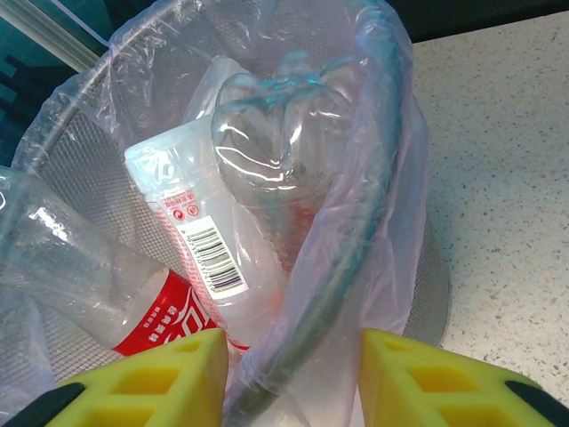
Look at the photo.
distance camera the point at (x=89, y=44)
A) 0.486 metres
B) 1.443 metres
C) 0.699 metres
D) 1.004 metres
C
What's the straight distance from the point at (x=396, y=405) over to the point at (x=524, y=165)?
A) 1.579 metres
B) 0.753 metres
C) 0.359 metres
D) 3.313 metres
C
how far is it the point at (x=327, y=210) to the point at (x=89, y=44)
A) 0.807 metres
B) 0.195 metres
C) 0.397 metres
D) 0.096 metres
A
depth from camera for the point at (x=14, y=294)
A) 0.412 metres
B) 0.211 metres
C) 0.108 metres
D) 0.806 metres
B
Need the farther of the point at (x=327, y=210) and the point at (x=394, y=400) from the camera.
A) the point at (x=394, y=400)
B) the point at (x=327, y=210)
B
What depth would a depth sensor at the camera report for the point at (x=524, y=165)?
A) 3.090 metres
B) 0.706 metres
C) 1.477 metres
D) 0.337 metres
D
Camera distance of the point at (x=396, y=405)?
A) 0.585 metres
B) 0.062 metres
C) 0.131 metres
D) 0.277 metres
B
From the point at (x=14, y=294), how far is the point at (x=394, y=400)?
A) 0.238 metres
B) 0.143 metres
A
